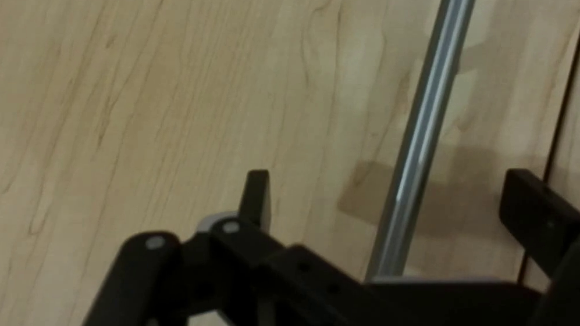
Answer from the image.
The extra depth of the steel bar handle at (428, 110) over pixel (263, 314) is 0.05 m.
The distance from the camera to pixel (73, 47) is 0.26 m.
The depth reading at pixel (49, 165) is 0.25 m.
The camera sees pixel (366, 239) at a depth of 0.18 m.
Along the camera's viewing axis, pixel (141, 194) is 0.22 m out.
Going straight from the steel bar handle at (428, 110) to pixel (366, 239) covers 0.06 m.
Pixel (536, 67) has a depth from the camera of 0.17 m.
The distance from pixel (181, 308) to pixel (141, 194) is 0.12 m.
